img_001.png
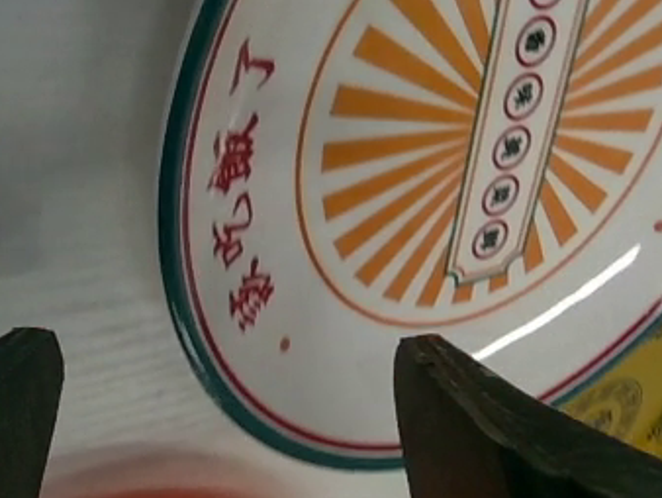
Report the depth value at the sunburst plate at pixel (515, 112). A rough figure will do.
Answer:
0.20 m.
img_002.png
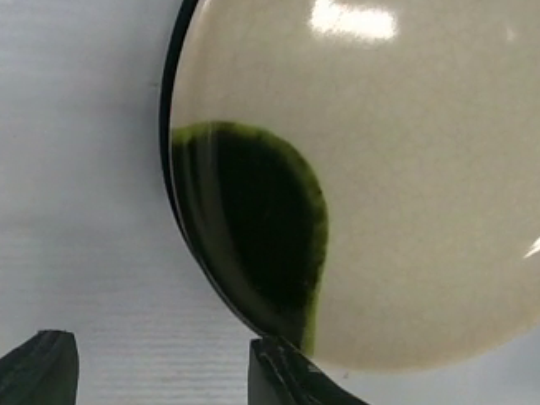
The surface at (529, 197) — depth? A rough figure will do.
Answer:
0.23 m.
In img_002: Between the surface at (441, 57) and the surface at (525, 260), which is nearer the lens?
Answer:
The surface at (441, 57).
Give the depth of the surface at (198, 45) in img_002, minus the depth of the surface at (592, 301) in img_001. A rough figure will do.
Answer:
-0.08 m.
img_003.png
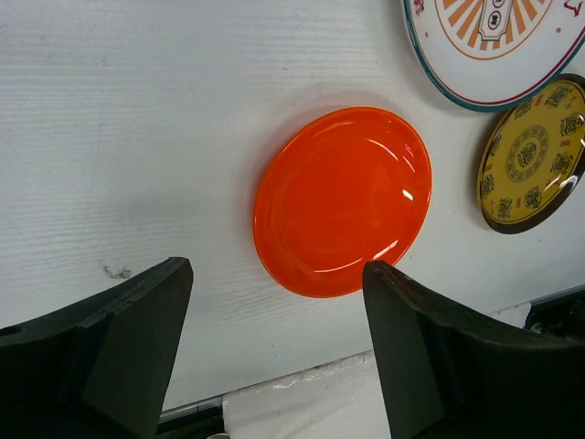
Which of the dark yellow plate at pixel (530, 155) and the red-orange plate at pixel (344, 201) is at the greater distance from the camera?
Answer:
The dark yellow plate.
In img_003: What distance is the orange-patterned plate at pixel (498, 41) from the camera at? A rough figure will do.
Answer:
0.27 m.
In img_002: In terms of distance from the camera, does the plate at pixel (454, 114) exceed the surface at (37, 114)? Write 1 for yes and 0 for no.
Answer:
1
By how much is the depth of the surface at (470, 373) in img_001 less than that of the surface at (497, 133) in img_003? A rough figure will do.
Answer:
0.18 m.
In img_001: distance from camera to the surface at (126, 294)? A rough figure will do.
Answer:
0.17 m.
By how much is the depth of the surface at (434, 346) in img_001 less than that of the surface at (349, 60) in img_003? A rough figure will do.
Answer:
0.10 m.
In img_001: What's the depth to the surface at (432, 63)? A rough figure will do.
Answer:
0.18 m.
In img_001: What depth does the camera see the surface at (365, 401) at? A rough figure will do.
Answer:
0.22 m.
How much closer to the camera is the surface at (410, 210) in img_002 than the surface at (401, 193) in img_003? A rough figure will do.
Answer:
0.07 m.
